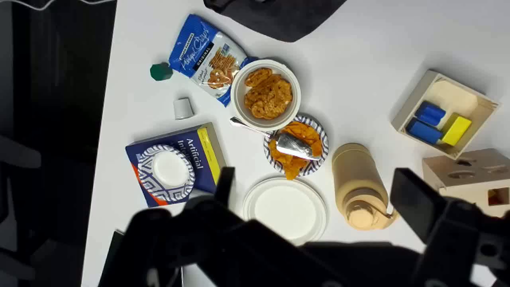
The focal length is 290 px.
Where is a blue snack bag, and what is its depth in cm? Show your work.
Pixel: (207, 55)
Endpoints: (178, 36), (234, 76)
Size in pixels = √((234 − 178)² + (76 − 36)²) = 69 px
Real size ≈ 15.5 cm
Distance = focal length × real size ÷ size in pixels = 290 × 15.5 ÷ 69 = 65.1 cm
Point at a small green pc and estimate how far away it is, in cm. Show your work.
Pixel: (161, 71)
Endpoints: (150, 74), (172, 69)
Size in pixels = √((172 − 150)² + (74 − 69)²) = 23 px
Real size ≈ 5.1 cm
Distance = focal length × real size ÷ size in pixels = 290 × 5.1 ÷ 23 = 64.3 cm
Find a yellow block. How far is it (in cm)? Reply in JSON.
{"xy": [456, 129], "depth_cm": 60.6}
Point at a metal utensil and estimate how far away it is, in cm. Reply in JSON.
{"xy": [294, 147], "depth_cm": 68.5}
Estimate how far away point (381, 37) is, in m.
0.60
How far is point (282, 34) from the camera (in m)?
0.60
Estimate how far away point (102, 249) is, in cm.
98.1
